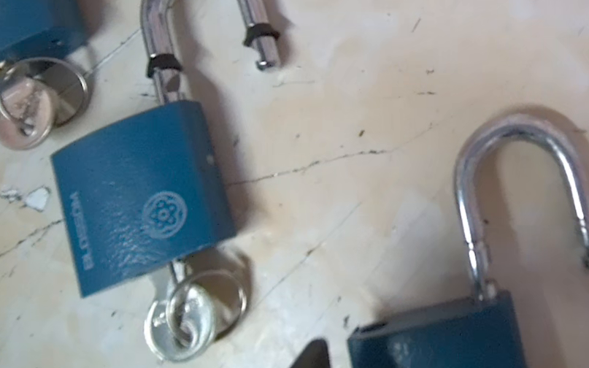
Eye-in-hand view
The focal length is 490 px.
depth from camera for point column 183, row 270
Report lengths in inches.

5.4 in.

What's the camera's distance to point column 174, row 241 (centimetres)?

It's 13.2 cm away.

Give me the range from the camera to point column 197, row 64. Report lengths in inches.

About 5.7 in.

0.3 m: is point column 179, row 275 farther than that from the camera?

no

